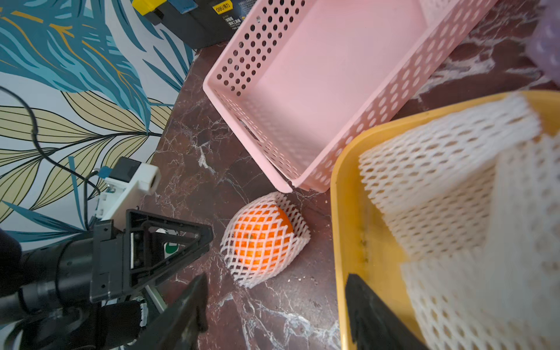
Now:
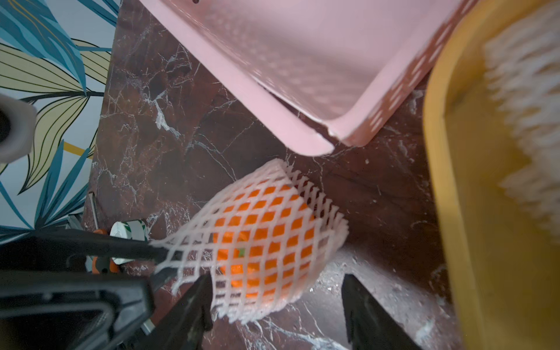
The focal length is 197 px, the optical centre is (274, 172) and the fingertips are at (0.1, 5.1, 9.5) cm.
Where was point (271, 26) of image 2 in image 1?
[280, 116]
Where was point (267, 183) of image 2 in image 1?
[264, 202]
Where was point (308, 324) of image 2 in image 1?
[284, 304]
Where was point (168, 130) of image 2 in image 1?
[207, 168]
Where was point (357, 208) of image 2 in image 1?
[318, 229]
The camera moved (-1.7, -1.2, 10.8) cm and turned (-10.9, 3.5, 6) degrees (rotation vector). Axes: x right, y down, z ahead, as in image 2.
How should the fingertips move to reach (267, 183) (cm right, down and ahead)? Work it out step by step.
Same point in image 1: (264, 202)
Lens distortion: small, but non-square pixels can throw off triangulation
Depth by eye: about 13.5 cm
Right of the camera = (x - centre x) * depth / focal length = (267 - 274) * 13.5 / 197 = -0.5 cm
Down from the camera = (y - centre y) * depth / focal length = (183 - 172) * 13.5 / 197 = 0.8 cm
From the fingertips = (right, down, depth) - fingertips = (-0.5, 0.8, 13.5) - (0.1, 5.1, 9.5) = (-0.6, -4.3, 4.0) cm
Between the fingers? no
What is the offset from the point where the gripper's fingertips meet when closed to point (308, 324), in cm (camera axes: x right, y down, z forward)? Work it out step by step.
Same point in image 1: (284, 304)
Lens distortion: small
Without the rotation = (284, 304) rotated by (10.9, -3.5, -6) degrees = (282, 254)
Disparity in y = 254 - 324 = -70 px
Pixels from centre = 254 - 172 = 82 px
Depth = (focal length * move down - pixels from centre * move ahead) / disparity = (197 * (-1.2) - 82 * 10.8) / (-70) = (-236.4 - 885.6) / (-70) = -1122 / (-70) = 16.0 cm
Right of the camera: about 2.7 cm
Down from the camera: about 11.5 cm
From the fingertips = (right, down, depth) - fingertips = (2.7, 11.5, 16.0) - (0.1, 5.1, 9.5) = (2.6, 6.4, 6.5) cm
Between the fingers? no
